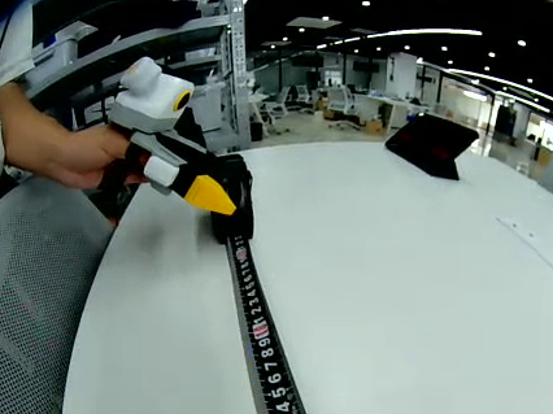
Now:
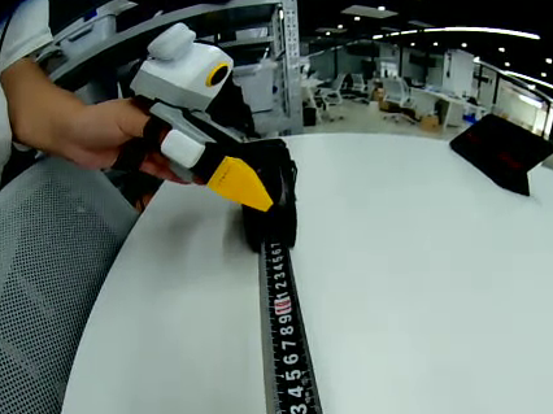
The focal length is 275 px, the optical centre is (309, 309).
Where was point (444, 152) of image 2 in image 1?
[381, 152]
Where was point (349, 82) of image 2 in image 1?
[294, 94]
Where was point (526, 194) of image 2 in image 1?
[456, 178]
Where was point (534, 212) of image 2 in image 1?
[467, 195]
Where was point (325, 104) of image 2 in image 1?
[270, 118]
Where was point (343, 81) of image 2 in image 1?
[288, 93]
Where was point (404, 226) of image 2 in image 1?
[344, 215]
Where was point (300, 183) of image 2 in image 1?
[255, 187]
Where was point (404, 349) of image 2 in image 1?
[350, 300]
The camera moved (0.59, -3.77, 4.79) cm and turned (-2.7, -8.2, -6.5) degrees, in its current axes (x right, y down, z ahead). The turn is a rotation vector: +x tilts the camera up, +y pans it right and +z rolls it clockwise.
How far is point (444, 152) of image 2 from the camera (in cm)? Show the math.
Same point in image 1: (381, 152)
Lens distortion: too large to triangulate
Estimated depth ~ 42.5 cm
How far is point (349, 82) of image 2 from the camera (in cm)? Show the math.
Same point in image 1: (294, 94)
Lens distortion: too large to triangulate
Estimated depth ~ 385.0 cm
